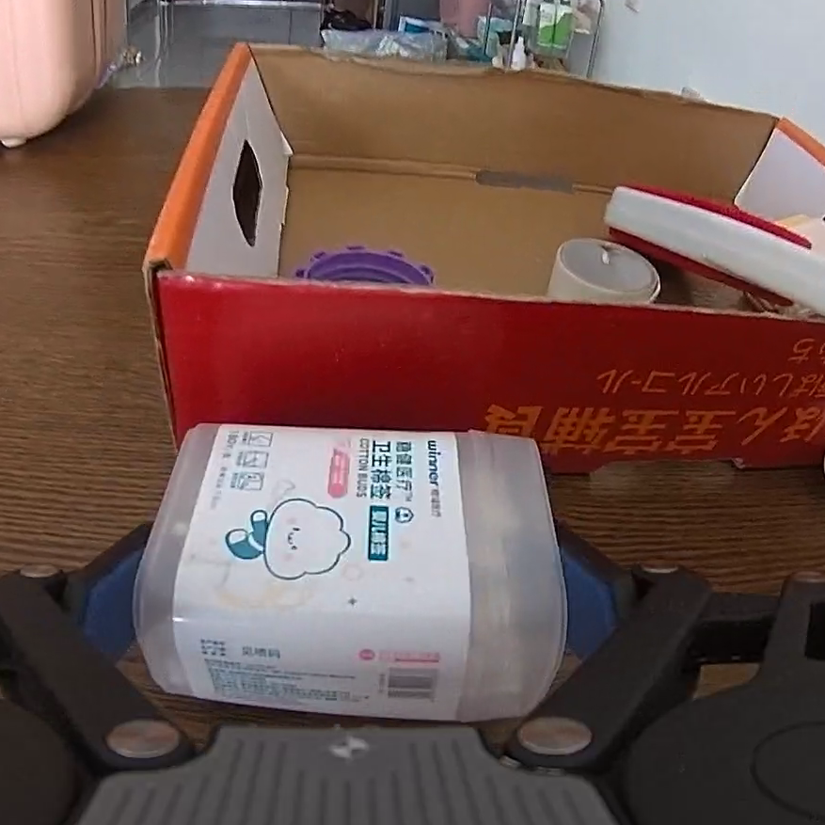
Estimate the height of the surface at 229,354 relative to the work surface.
2.0 inches
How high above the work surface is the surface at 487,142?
1.0 inches
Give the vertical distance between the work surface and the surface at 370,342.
2.2 inches
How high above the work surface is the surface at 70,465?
0.0 inches
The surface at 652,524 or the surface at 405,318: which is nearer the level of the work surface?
the surface at 652,524
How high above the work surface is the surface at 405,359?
2.0 inches
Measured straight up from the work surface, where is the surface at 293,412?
1.1 inches
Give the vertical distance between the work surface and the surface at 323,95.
1.7 inches
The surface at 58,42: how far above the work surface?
2.7 inches
